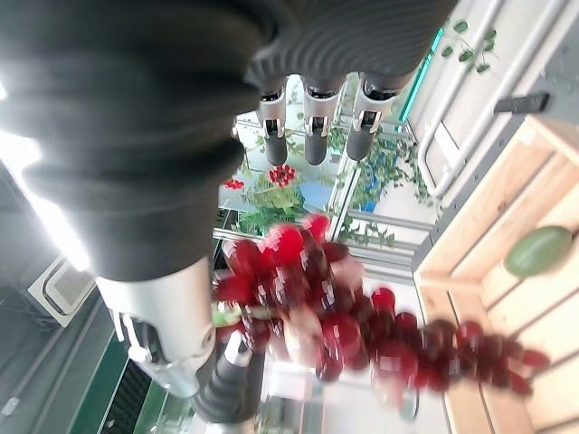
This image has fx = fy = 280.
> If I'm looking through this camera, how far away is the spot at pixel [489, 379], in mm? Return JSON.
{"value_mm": 150}
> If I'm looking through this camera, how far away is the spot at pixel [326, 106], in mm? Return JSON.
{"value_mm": 150}
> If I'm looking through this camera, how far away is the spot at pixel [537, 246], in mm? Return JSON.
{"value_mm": 384}
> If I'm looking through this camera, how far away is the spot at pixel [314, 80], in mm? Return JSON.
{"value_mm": 101}
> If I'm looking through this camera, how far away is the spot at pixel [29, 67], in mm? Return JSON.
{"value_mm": 44}
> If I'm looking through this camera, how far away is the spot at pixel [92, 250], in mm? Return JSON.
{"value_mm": 75}
